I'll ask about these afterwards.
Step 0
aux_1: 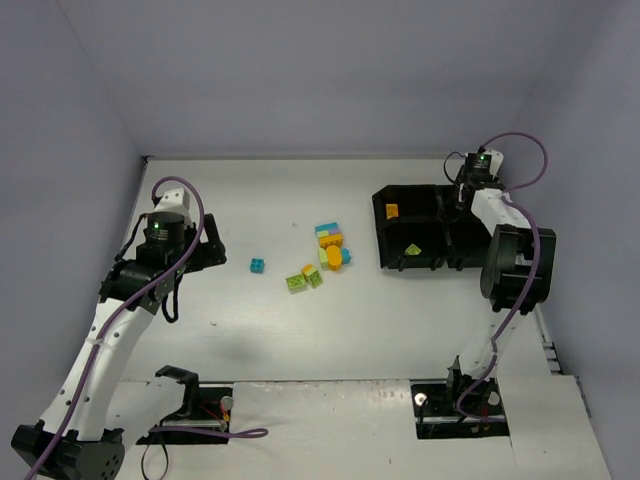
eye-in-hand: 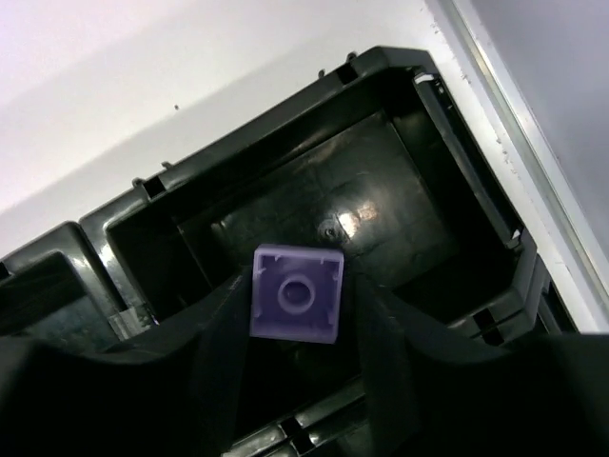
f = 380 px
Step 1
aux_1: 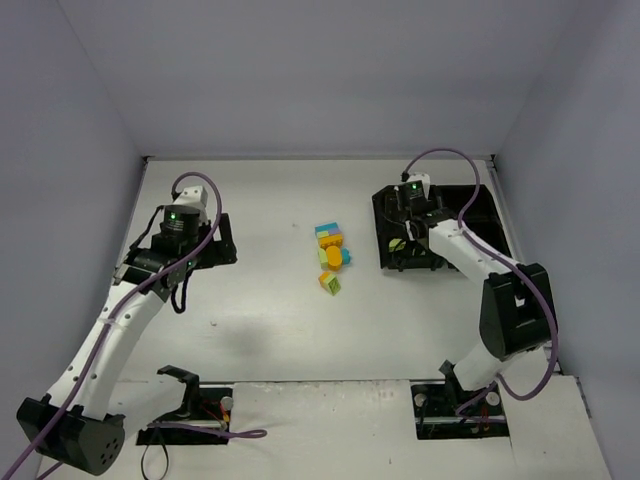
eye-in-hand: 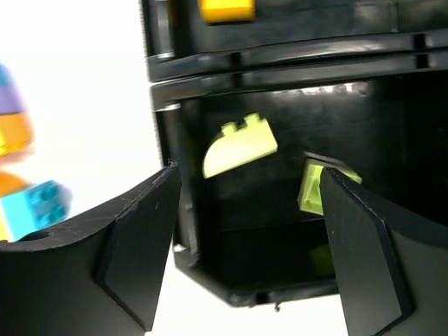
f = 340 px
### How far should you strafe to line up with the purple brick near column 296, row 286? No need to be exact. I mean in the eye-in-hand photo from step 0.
2 mm left

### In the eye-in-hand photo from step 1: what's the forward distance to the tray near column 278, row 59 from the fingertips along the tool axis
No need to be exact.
47 mm

